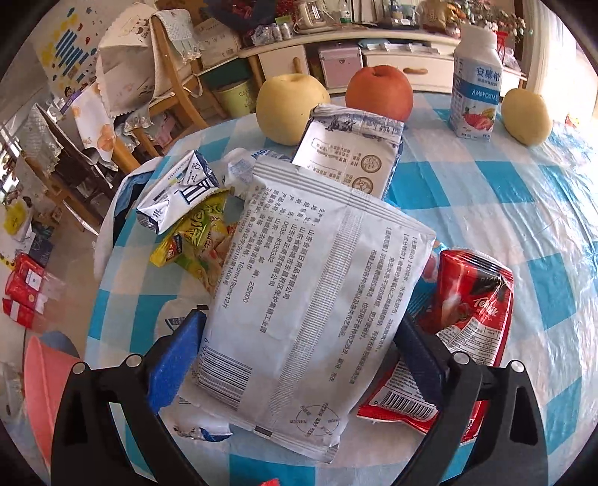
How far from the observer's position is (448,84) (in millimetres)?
858

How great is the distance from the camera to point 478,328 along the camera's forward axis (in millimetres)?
83

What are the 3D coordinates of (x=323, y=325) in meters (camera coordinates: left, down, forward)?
(-0.009, 0.032, 0.089)

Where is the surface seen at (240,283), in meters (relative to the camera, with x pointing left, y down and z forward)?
(0.026, 0.015, 0.095)

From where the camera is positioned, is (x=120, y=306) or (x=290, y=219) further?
(x=120, y=306)

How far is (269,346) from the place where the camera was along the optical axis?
0.09 meters

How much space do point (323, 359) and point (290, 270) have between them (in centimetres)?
4.0

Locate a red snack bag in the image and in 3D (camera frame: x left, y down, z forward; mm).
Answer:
[467,322], at (-82, 36, 86)

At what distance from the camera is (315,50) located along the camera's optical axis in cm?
87.2

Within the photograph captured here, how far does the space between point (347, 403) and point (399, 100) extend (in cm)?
24.7

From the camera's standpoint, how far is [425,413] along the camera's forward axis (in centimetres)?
7.3

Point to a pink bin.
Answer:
(45,378)

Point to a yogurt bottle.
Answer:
(475, 97)

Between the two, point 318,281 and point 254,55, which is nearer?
point 318,281

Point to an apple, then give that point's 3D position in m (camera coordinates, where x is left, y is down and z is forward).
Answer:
(379, 92), at (-0.076, -0.149, 0.175)

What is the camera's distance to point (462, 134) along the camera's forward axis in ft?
0.60

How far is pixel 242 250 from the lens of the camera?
97mm

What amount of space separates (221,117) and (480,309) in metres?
1.67

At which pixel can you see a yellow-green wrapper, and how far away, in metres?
(202, 239), 0.141 metres

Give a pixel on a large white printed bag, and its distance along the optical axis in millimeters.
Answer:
[310, 299], 90 millimeters

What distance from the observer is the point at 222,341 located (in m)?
0.09

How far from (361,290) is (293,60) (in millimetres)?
1274

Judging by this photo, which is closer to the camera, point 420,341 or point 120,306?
point 420,341
